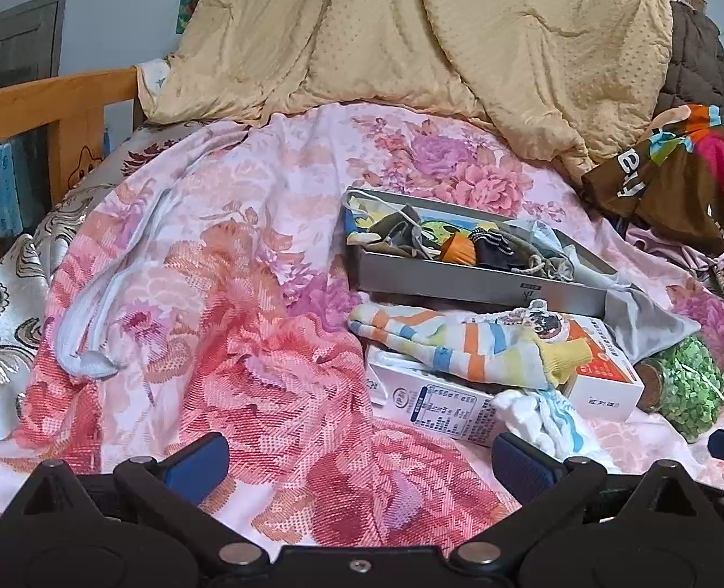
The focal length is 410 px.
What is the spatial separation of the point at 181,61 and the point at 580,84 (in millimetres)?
901

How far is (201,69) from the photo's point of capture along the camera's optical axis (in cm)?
73.0

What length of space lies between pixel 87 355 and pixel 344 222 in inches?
12.35

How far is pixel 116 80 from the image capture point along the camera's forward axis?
48.1 centimetres

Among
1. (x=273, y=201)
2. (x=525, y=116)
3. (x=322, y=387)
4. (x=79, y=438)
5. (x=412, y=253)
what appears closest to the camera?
(x=79, y=438)

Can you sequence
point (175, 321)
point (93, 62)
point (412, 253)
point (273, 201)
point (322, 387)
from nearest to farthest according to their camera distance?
point (175, 321) < point (322, 387) < point (412, 253) < point (273, 201) < point (93, 62)

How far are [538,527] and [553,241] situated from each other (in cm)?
48.0

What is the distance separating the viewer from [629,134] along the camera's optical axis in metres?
0.703

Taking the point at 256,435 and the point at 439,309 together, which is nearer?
the point at 256,435

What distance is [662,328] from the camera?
0.345 metres

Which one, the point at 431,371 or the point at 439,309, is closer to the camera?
the point at 431,371

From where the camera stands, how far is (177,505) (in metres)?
0.068

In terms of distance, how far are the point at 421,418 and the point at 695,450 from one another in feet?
1.046

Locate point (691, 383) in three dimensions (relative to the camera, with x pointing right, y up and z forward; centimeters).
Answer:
(34.7, -8.2, 31.7)

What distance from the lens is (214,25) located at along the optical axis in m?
0.823

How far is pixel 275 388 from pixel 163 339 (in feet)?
0.206

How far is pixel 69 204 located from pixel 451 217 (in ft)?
1.649

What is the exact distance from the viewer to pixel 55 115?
35.5 cm

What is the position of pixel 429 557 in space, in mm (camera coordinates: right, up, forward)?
(11, -43, 56)

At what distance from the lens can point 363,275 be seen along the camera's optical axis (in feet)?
1.192

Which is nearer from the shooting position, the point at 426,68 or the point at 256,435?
the point at 256,435

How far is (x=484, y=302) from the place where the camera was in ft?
1.335

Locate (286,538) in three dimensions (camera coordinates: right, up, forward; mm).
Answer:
(-33, -105, 152)
